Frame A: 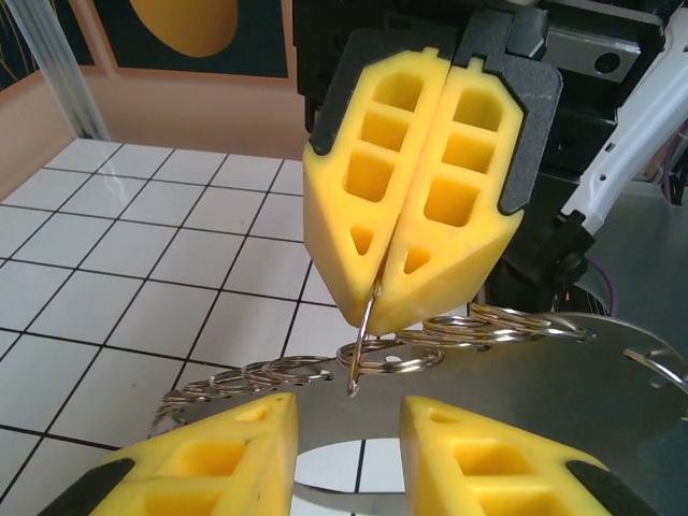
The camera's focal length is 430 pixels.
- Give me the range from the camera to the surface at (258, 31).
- 0.66 m.
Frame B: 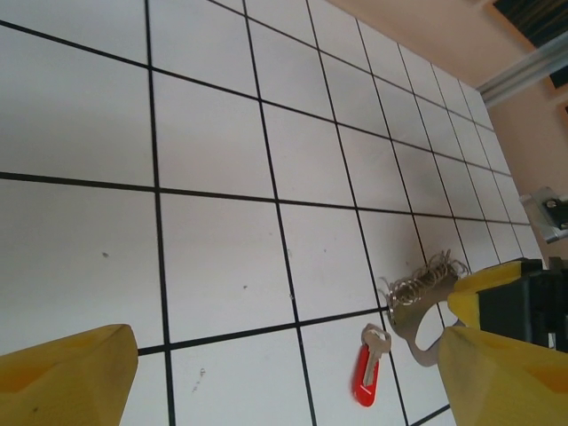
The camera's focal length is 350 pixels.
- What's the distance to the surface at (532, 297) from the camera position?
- 0.26 m.
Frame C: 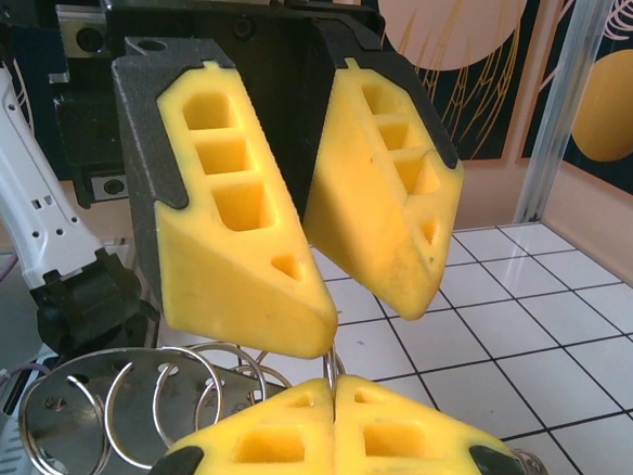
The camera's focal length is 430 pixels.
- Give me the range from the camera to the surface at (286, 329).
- 0.08 m.
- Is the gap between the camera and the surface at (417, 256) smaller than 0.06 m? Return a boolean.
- False
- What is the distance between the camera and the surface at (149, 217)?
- 0.08 m.
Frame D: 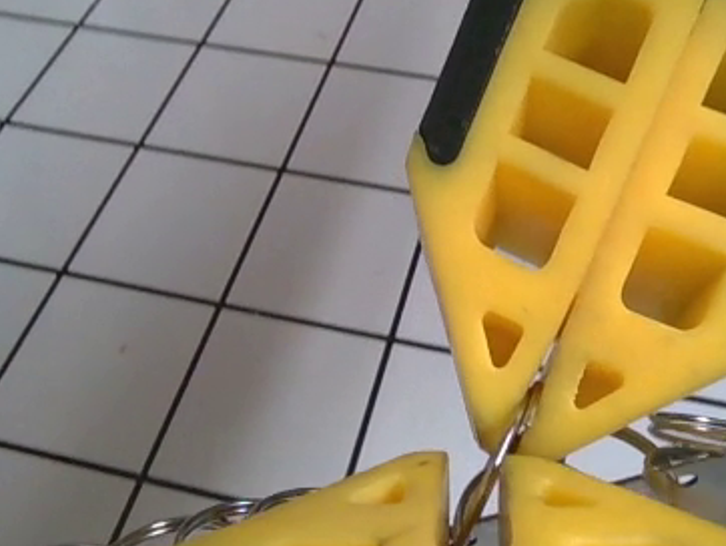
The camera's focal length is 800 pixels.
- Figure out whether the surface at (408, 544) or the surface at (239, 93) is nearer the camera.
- The surface at (408, 544).
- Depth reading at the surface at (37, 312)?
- 0.48 m.
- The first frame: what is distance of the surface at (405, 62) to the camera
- 0.10 m.
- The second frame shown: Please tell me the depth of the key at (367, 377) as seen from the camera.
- 0.28 m.
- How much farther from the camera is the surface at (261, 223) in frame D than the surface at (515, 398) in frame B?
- 0.43 m.
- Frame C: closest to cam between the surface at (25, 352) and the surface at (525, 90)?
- The surface at (25, 352).
